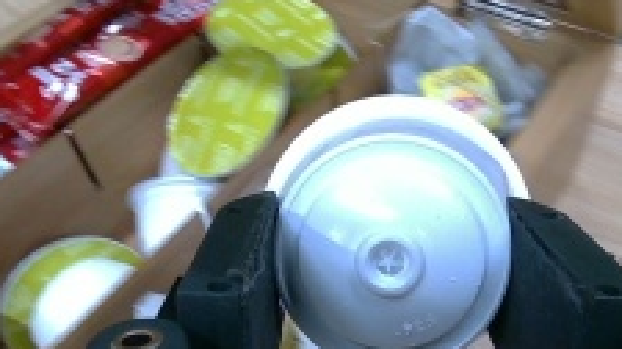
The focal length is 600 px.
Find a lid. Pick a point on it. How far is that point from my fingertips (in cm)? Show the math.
Where the fingertips would meet: at (383, 259), depth ≈ 11.2 cm
Lid: at (396, 178), depth ≈ 9.0 cm
Ahead = object depth - fingertip depth = 9.0 - 11.2 = -2.2 cm
Right of the fingertips ≈ 0.0 cm
Down from the fingertips ≈ -1.3 cm
Total distance = √(ahead² + right² + down²) = √((-2.2)² + 0.0² + (-1.3)²) = 2.6 cm
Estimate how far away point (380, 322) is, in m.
0.090
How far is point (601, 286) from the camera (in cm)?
7.3
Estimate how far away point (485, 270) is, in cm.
9.1
